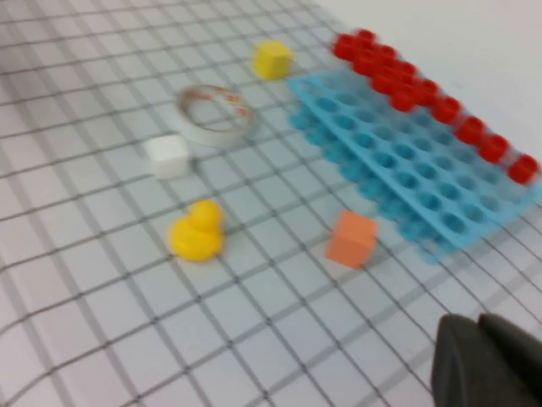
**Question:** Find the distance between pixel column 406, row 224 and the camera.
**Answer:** Roughly 0.534 m from the viewpoint.

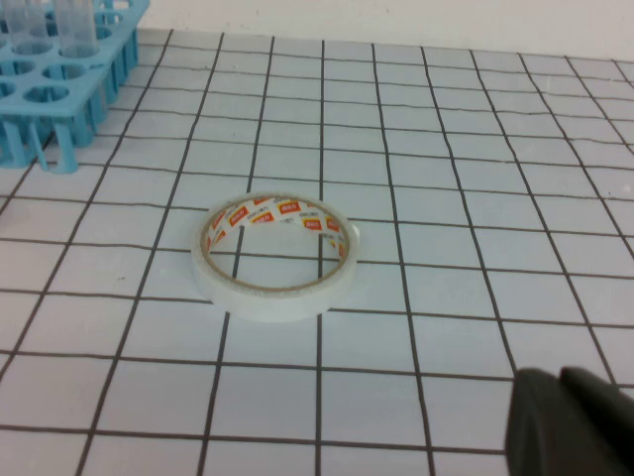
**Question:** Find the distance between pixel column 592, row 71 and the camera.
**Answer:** Roughly 0.615 m from the viewpoint.

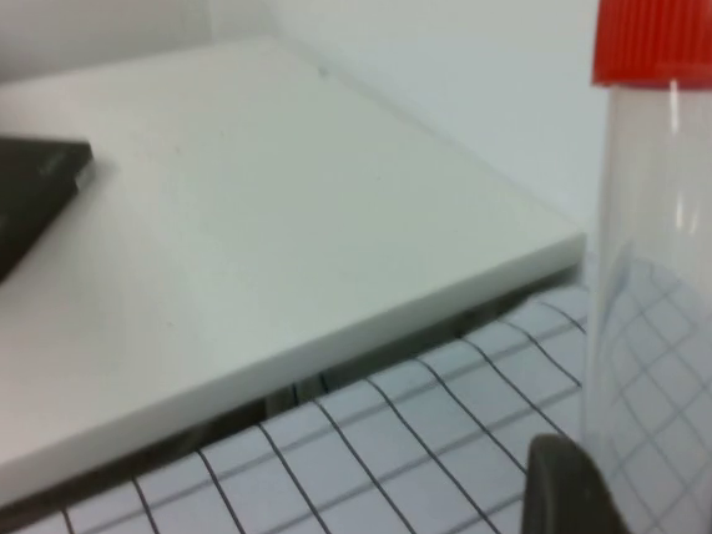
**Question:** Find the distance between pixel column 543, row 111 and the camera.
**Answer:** Roughly 0.712 m from the viewpoint.

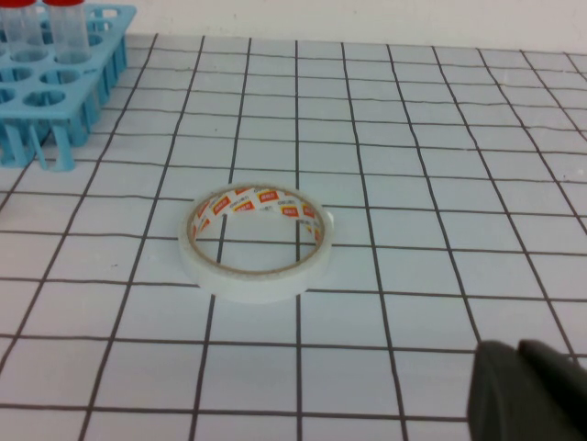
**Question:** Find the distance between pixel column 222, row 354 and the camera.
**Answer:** Roughly 0.286 m from the viewpoint.

